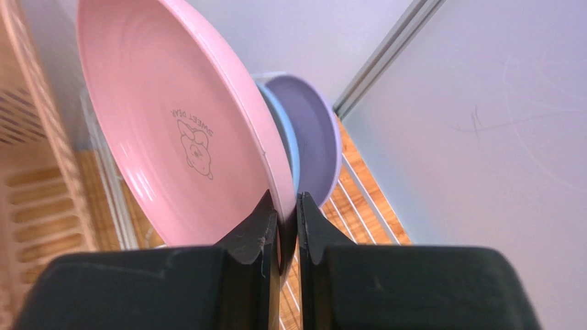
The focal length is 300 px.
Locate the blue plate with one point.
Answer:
(290,141)

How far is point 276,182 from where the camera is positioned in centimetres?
10.9

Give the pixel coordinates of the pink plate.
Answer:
(172, 137)

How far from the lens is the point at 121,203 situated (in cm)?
39.0

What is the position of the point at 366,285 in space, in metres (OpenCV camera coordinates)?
(0.008, 0.013, 0.032)

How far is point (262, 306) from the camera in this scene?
0.199ft

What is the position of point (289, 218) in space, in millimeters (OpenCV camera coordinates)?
(0, 21, 114)

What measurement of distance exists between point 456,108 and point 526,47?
11.8cm

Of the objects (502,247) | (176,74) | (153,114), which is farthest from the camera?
(502,247)

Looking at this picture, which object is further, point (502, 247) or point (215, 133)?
point (502, 247)

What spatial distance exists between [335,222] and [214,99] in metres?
0.395

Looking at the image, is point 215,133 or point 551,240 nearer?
point 215,133

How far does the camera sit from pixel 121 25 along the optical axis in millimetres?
167

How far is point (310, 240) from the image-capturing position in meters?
0.085

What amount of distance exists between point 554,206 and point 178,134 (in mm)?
481

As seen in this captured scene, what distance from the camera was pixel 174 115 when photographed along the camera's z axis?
19.5 cm

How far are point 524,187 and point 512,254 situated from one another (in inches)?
4.33

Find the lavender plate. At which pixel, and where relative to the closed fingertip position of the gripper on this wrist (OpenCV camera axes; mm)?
[315,137], offset (33, -51, 231)

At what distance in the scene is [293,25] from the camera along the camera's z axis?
41.1 centimetres

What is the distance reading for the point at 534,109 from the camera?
38.8cm
